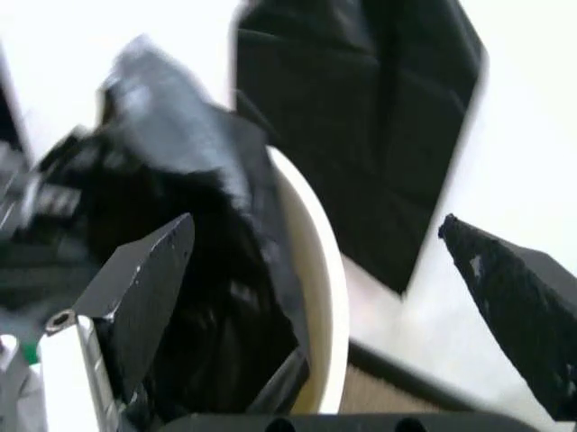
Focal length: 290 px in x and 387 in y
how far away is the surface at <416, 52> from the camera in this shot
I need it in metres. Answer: I'd estimate 0.327 metres.
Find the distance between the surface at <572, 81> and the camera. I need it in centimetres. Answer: Somewhere near 31.1 centimetres.
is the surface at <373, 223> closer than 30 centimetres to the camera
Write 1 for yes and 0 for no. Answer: 0
